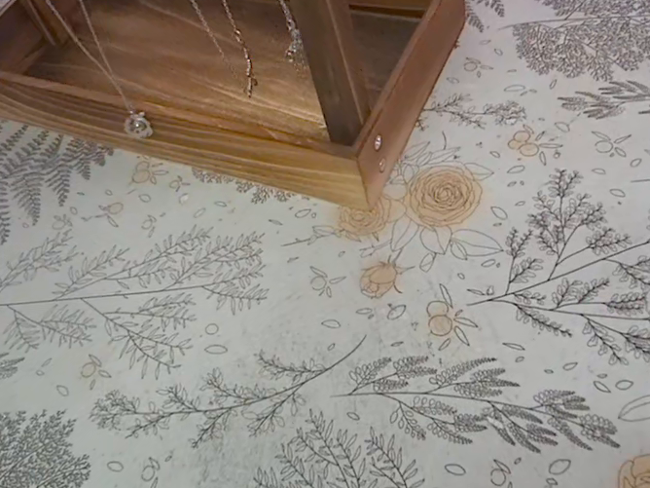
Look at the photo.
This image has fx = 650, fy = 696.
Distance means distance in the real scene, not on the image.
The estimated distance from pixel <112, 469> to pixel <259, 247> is 12.0 centimeters.
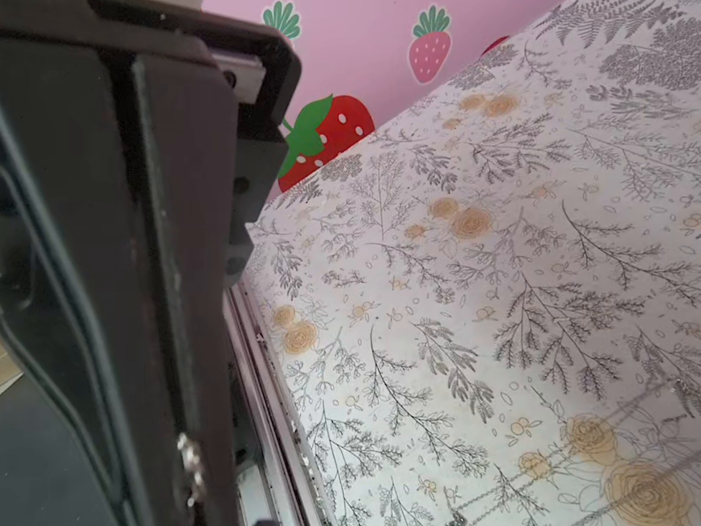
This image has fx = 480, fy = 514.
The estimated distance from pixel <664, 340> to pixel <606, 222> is 11.6 centimeters.
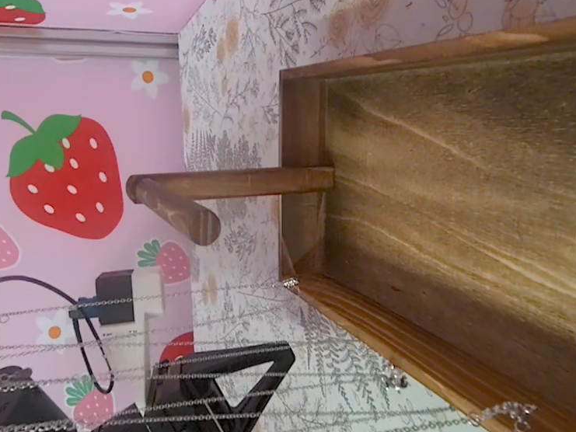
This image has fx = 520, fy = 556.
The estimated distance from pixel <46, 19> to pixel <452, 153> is 63.4 centimeters.
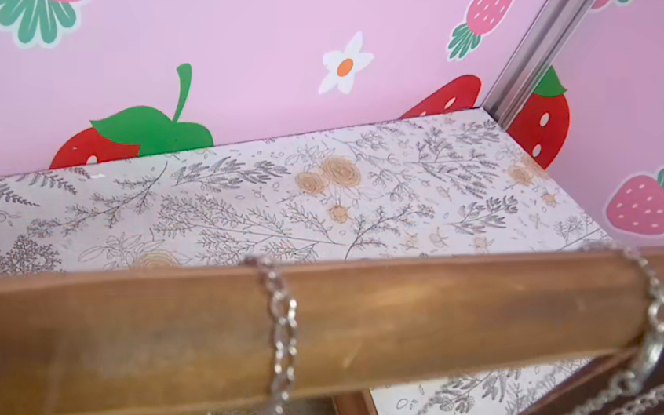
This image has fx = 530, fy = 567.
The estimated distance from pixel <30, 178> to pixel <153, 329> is 36.8 centimeters.
